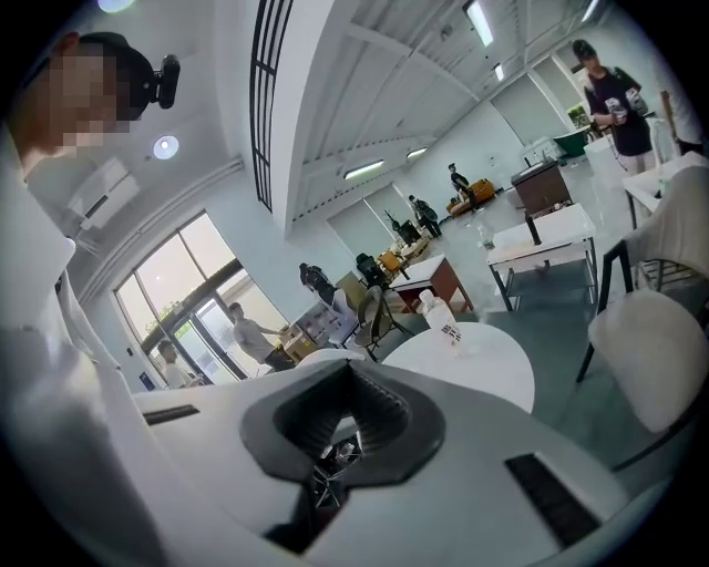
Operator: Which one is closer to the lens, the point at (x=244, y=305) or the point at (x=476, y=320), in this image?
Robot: The point at (x=476, y=320).
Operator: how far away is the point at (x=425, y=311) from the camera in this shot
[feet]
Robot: 1.3 feet.
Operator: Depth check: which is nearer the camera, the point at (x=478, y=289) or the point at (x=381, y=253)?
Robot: The point at (x=478, y=289).
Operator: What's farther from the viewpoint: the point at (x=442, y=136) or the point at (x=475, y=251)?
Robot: The point at (x=442, y=136).
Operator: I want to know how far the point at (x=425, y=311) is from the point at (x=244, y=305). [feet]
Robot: 14.4 feet.
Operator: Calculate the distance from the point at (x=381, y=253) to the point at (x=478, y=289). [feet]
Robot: 11.1 feet.
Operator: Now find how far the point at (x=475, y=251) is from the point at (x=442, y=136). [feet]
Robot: 13.4 feet.
